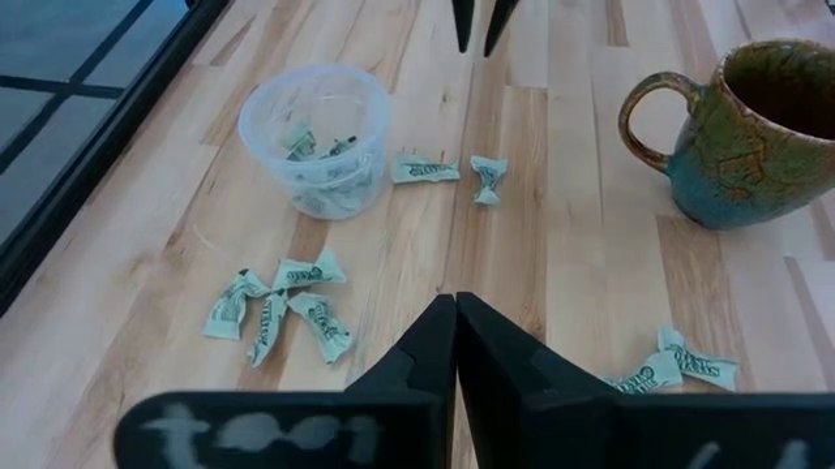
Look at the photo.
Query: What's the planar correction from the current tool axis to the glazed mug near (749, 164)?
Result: Right 195 mm, up 10 mm
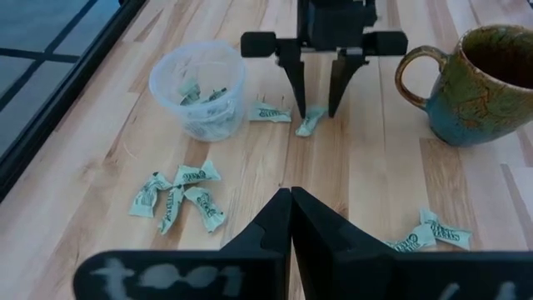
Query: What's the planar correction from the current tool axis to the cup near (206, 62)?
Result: Left 90 mm, up 46 mm
